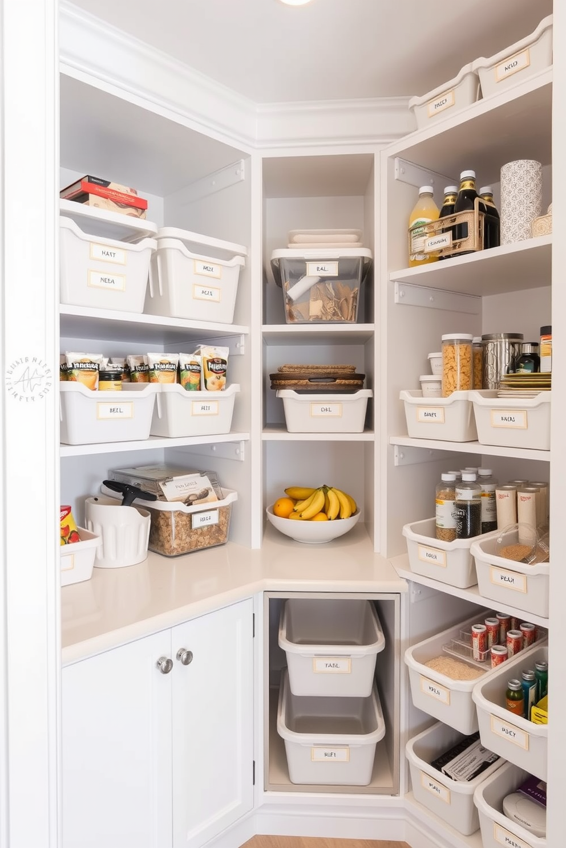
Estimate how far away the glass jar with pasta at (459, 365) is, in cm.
160.9
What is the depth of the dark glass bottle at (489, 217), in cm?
156.0
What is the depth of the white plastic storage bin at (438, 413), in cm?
158.9
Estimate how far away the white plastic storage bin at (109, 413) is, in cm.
153.7
